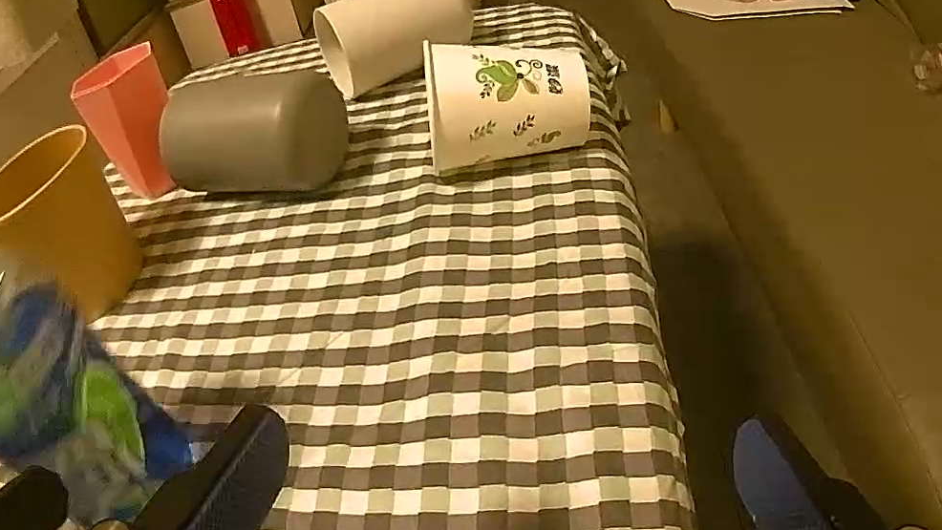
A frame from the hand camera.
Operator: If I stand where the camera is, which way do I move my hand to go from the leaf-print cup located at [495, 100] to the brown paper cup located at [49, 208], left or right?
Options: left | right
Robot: left
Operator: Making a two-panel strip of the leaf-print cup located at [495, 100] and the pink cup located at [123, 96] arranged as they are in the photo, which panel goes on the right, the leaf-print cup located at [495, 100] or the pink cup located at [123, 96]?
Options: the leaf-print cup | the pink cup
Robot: the leaf-print cup
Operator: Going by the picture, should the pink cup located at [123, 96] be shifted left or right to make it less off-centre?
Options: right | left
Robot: right
